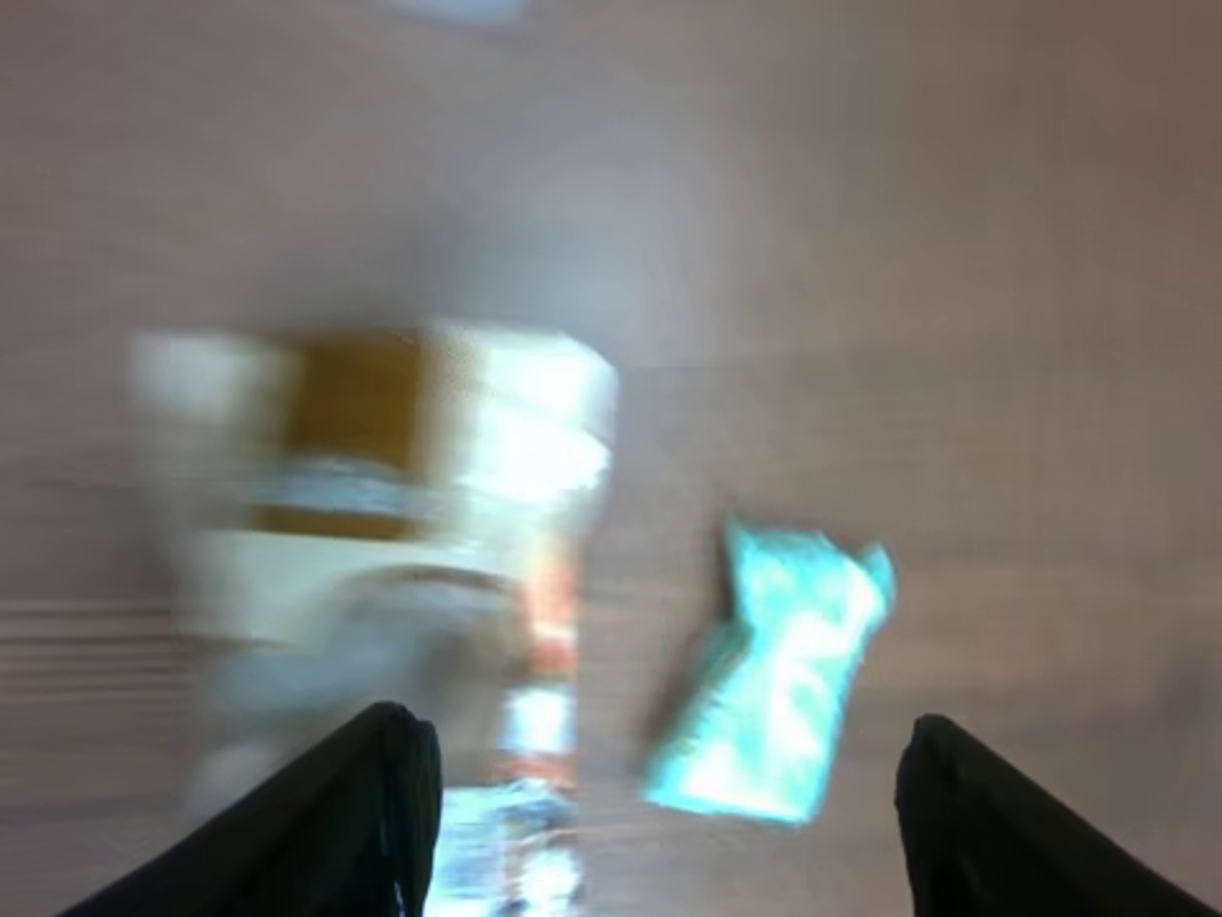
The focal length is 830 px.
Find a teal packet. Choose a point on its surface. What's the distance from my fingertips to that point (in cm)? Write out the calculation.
Where the fingertips would meet: at (657, 754), depth ~ 9.5 cm
Teal packet: at (742, 762), depth ~ 33.9 cm
Ahead = object depth - fingertip depth = 33.9 - 9.5 = 24.4 cm
Right of the fingertips ~ 3.2 cm
Down from the fingertips ~ 9.0 cm
Total distance = sqrt(ahead**2 + right**2 + down**2) = sqrt(24.4**2 + 3.2**2 + 9.0**2) = 26.2 cm
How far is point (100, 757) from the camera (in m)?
0.302
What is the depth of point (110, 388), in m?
0.295
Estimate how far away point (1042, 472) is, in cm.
40.3
